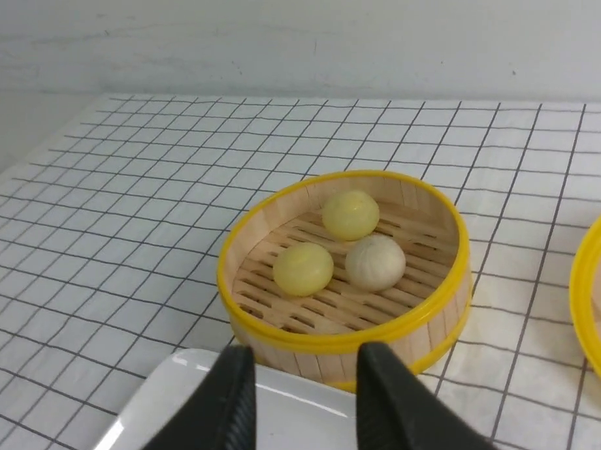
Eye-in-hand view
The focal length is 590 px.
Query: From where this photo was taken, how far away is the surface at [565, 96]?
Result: 726 mm
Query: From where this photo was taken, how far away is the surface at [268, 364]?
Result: 487 mm
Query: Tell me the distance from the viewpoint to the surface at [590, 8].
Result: 652 mm
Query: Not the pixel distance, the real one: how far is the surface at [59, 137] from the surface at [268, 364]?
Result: 676 mm
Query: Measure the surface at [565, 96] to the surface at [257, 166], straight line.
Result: 380 mm
